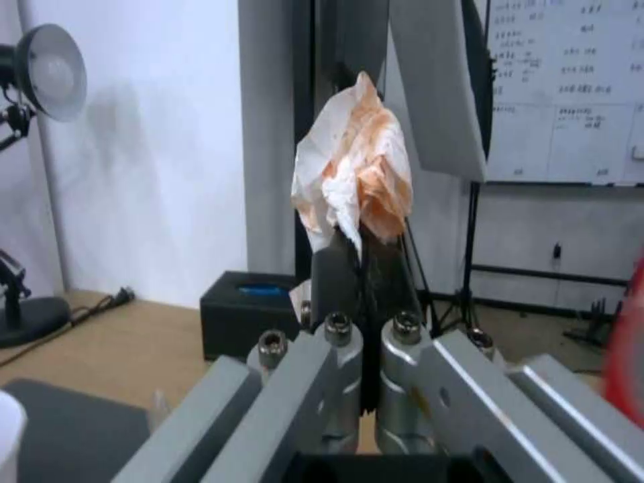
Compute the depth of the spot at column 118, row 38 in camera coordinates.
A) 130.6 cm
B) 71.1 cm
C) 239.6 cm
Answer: B
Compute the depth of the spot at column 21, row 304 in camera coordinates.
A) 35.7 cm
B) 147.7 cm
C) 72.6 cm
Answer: C
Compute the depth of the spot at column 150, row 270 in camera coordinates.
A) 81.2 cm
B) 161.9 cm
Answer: A
